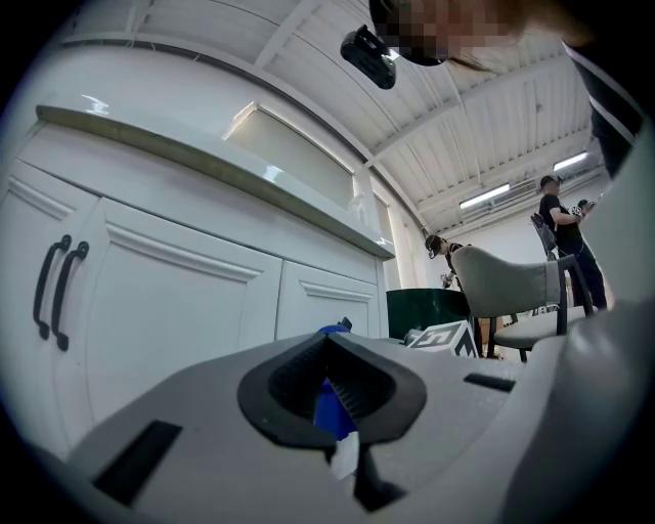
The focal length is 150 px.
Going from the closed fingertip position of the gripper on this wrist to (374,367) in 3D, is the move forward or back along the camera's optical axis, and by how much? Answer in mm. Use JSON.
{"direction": "back", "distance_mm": 43}

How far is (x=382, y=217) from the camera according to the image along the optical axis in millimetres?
2611

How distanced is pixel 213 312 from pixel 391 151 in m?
2.71

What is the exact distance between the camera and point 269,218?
0.848ft

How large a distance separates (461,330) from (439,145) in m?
3.10

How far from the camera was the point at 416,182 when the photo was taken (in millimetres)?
2631

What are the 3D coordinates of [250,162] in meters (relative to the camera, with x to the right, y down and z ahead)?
(-0.122, -0.160, 0.210)

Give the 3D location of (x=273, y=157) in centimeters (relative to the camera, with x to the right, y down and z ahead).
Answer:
(-47.7, -95.4, 122.0)

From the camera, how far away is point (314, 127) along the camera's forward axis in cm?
160.2

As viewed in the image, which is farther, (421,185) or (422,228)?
(422,228)

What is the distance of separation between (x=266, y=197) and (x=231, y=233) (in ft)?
0.31

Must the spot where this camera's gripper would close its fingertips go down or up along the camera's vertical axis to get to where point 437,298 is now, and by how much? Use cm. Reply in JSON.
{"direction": "down", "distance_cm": 11.6}

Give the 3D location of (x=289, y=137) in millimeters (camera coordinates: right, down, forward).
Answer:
(-414, -1395, 1446)

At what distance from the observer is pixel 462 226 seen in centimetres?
327.2

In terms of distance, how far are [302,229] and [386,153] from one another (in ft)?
8.12

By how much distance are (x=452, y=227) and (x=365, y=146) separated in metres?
3.47

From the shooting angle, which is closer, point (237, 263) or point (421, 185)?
point (237, 263)

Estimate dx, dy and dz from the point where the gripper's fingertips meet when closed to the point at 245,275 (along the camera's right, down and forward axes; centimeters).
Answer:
(-12.3, -3.2, 9.6)

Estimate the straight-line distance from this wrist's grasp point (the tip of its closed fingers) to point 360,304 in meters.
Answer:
0.28

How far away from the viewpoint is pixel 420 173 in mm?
2414

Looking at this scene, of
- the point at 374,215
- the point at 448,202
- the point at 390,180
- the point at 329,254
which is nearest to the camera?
the point at 329,254

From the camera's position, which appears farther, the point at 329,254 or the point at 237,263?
the point at 329,254

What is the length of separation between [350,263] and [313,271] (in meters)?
0.12

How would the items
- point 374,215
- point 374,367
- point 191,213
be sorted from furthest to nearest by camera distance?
point 374,215 → point 191,213 → point 374,367

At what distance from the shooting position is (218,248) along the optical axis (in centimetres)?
18.9

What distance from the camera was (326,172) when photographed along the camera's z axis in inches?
68.48

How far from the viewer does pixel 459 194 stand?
246.2 centimetres
